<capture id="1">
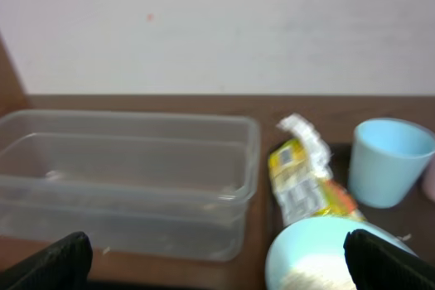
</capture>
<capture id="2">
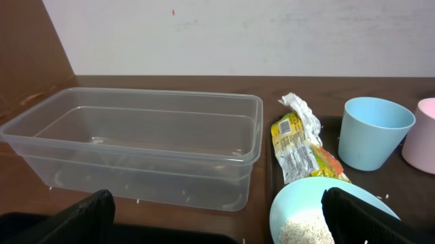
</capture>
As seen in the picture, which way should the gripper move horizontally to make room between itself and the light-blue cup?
left

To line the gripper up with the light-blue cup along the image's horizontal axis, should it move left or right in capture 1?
right

